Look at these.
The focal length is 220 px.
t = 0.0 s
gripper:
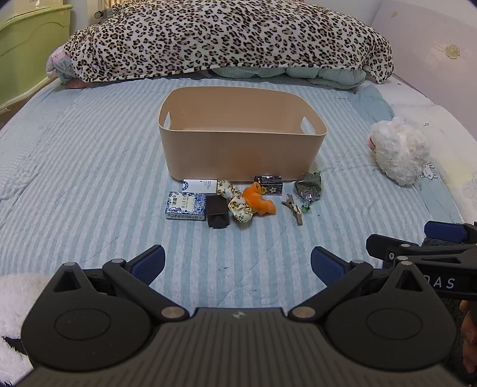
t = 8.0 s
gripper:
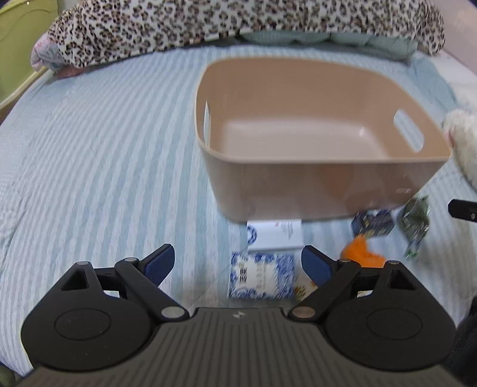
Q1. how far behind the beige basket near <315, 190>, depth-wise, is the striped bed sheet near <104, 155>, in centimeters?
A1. 12.2

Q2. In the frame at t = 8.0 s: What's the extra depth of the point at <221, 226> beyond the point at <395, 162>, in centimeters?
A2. 9.7

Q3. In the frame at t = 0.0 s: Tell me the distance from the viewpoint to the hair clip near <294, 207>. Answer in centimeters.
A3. 36.4

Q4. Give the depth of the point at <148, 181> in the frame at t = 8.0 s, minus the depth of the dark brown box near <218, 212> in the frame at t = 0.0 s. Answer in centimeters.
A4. -4.6

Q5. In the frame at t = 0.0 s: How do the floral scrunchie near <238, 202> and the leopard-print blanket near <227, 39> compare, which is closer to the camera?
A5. floral scrunchie

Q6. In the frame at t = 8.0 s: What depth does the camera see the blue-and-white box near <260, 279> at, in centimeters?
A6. 19.7

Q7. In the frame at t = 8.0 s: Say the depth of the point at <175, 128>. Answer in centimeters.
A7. 33.2

